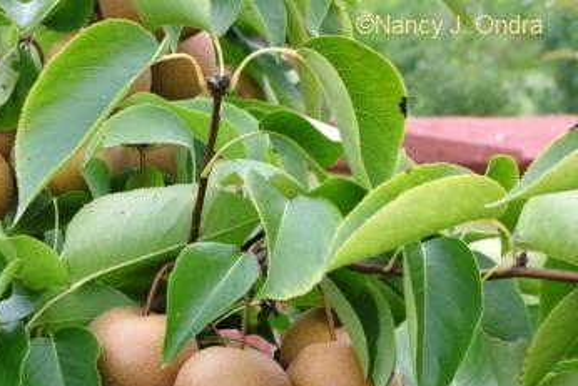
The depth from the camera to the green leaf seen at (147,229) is 138.0 centimeters.
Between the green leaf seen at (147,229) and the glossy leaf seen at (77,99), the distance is 9.4 centimeters.
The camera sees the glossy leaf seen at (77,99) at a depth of 134.9 centimeters.
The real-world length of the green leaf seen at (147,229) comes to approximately 12.0 centimeters.
